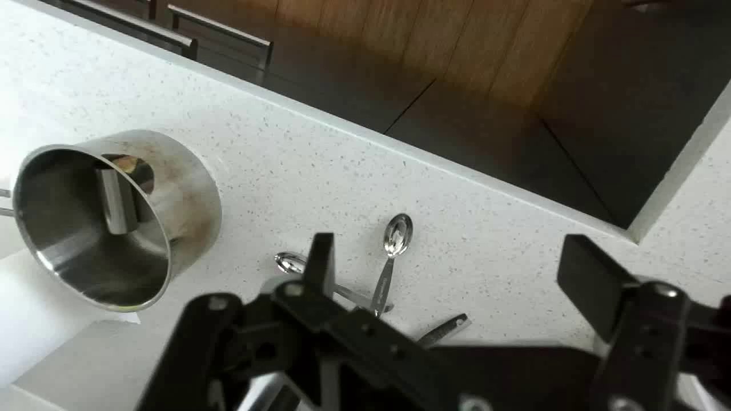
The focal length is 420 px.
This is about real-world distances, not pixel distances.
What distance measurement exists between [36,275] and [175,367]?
1.668 feet

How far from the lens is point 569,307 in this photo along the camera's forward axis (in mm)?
416

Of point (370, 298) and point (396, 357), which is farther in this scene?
point (370, 298)

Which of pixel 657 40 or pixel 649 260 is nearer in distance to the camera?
pixel 649 260

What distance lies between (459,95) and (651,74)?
529mm

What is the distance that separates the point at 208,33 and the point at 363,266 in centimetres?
48.5

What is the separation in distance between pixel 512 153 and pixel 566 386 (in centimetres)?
59.0

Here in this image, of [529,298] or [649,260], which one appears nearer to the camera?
[649,260]

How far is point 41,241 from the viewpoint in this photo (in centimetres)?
41.5

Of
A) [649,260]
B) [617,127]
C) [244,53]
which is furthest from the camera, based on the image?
[244,53]

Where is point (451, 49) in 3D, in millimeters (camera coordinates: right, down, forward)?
(236, -451, 1199)

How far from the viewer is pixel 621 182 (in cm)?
48.7

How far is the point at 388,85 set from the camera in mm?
824

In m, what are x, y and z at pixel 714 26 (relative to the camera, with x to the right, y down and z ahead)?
(0.368, -0.193, 0.448)

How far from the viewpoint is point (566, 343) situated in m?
0.432

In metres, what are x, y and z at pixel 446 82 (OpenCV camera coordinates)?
(0.225, -0.364, 1.219)

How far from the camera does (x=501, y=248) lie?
409 millimetres

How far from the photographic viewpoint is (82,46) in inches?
17.12

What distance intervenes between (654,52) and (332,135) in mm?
470

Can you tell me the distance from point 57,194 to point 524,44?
1.125m

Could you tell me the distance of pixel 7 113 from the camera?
0.491 m

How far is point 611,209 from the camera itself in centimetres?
47.9

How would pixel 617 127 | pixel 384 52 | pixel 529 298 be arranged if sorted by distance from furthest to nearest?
pixel 384 52 > pixel 617 127 > pixel 529 298
